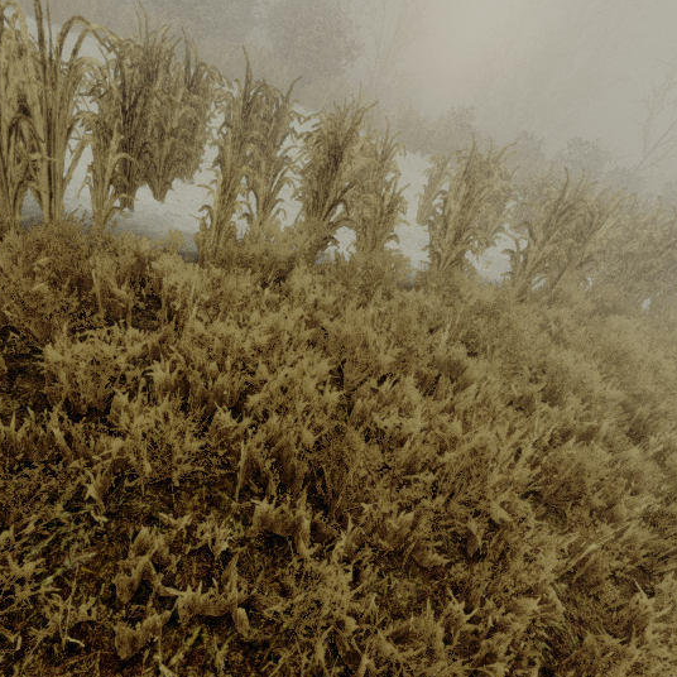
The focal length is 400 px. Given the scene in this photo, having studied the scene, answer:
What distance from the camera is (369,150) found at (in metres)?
6.42

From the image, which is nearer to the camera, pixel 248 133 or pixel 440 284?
pixel 440 284

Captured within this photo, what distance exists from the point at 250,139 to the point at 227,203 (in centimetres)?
302

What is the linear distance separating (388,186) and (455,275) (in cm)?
145

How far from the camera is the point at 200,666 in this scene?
1.65 meters

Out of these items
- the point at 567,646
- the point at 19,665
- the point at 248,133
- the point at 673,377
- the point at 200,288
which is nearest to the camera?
the point at 19,665

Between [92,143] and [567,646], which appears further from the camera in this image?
[92,143]

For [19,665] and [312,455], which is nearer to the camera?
[19,665]

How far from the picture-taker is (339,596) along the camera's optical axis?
1660 millimetres

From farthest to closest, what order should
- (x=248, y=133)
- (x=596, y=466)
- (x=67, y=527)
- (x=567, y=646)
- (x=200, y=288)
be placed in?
(x=248, y=133) → (x=200, y=288) → (x=596, y=466) → (x=567, y=646) → (x=67, y=527)

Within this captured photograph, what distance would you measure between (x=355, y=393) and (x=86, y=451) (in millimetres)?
1879

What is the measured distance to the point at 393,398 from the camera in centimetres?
310

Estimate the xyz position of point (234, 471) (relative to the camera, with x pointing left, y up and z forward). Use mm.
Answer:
(581, -740, 2216)

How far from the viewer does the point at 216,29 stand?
72.8 ft

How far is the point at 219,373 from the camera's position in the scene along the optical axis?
2694 millimetres

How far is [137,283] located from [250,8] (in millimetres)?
28436

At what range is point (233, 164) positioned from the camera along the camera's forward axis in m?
5.85

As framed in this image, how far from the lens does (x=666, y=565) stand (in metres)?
2.84

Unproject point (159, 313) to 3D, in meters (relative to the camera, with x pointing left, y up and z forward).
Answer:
(1.45, 0.20, 3.22)

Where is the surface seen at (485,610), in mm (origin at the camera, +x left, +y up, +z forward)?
(-764, -1422, 2129)

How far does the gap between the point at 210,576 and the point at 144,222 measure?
421 cm

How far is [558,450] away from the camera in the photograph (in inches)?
128
